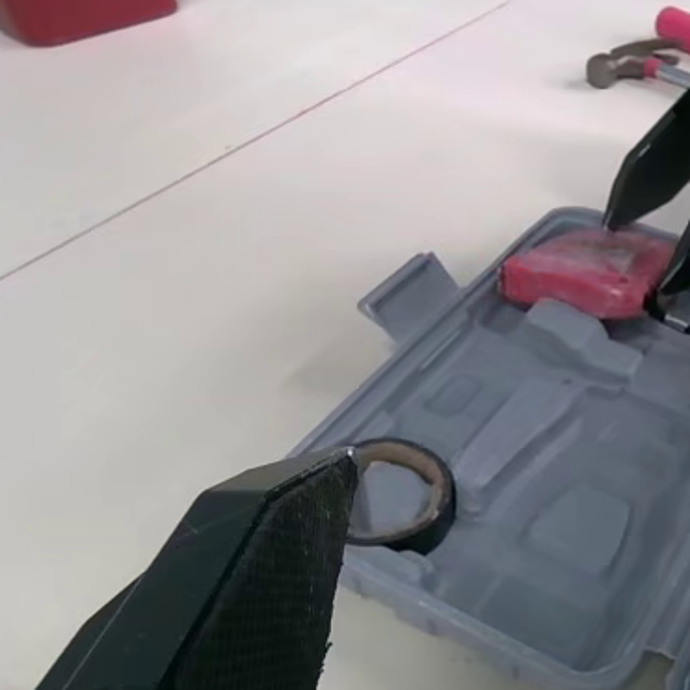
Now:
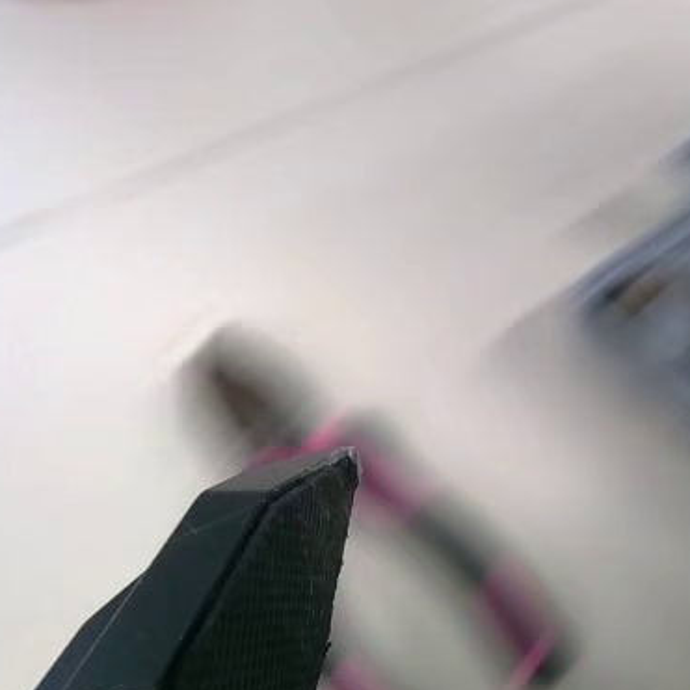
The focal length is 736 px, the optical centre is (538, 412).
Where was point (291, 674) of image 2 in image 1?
on the gripper
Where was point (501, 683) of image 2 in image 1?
out of view
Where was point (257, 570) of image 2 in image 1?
on the gripper
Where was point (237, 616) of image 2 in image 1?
on the gripper
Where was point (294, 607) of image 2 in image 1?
on the gripper
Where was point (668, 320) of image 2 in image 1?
[380, 498]
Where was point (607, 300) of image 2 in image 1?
hidden
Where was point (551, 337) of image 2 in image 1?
hidden
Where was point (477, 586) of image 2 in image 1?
out of view
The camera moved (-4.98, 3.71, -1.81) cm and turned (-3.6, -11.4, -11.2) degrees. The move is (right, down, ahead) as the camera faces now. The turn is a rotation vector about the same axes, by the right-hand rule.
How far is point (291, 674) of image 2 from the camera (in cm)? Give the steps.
Same point in image 1: it moves with the camera, so can't triangulate
Estimated depth ≈ 7.6 cm
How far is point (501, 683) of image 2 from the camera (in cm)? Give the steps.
Same point in image 1: out of view, so can't triangulate
Estimated depth ≈ 16.9 cm
